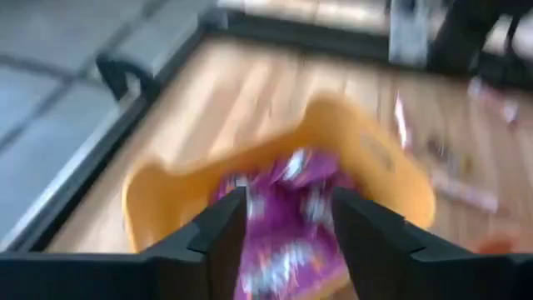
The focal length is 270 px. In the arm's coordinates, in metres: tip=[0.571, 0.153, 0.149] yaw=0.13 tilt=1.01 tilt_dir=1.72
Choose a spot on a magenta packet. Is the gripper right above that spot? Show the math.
Magenta packet: at (286, 233)
Spot straight below the gripper: (286, 284)
Gap right in the picture ≈ 0.001 m
Gap up in the picture ≈ 0.027 m
Picture right, in the arm's axes = (cos(yaw), sin(yaw)) = (cos(0.13), sin(0.13)) = (0.992, 0.130)
Picture up, in the arm's axes = (-sin(yaw), cos(yaw)) = (-0.130, 0.992)
Move = gap right × picture right + gap up × picture up = 0.001 × (0.992, 0.130) + 0.027 × (-0.130, 0.992) = (-0.003, 0.027) m
New position = tip + move = (0.571, 0.153) + (-0.003, 0.027) = (0.568, 0.180) m
Length of the move = √((-0.003)² + 0.027²) = 0.027 m
Lined up (within 0.02 m)? 0.027 ≥ 0.02, so no
